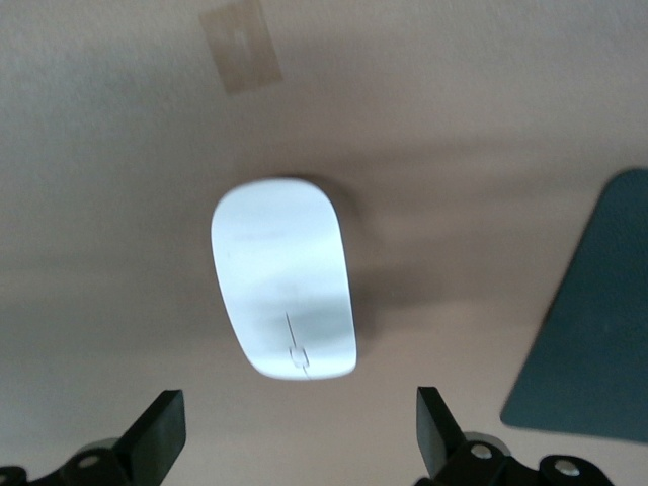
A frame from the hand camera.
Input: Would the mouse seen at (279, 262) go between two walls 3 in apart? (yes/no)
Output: yes
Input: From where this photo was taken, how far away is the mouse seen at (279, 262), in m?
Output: 0.175 m
